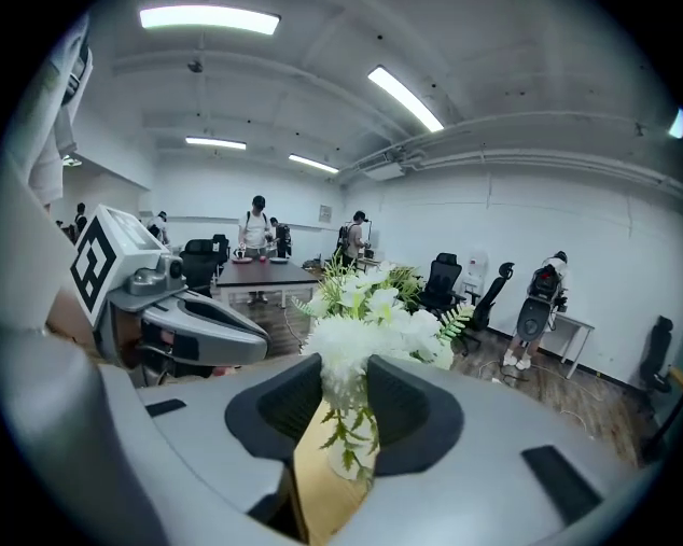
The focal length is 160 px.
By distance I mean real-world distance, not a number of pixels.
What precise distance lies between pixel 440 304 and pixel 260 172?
5.637 metres

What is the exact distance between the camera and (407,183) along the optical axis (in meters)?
3.724

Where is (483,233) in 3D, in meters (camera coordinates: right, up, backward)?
(2.579, 0.736, -2.389)

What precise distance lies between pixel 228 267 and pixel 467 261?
3.705m

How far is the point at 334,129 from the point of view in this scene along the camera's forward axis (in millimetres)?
3011

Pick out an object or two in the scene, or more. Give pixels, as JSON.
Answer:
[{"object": "small clear vase", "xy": [351, 461]}, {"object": "white blooms", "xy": [374, 310]}]

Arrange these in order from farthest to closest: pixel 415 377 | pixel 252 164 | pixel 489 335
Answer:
pixel 252 164 → pixel 489 335 → pixel 415 377

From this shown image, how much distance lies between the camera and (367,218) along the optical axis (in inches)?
194.56

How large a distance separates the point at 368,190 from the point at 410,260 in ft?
8.909

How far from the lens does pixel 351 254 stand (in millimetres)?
3358

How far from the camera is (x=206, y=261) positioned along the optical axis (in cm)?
151.9

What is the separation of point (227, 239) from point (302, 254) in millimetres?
2422

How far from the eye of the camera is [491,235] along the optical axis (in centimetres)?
225.9

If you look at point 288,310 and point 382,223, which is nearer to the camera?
point 288,310

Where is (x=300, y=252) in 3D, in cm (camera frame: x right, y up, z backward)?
(-143.0, 70.6, -553.2)

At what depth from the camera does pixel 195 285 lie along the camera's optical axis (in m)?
1.380

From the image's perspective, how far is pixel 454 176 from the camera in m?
2.758

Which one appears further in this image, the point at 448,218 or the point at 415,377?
the point at 448,218
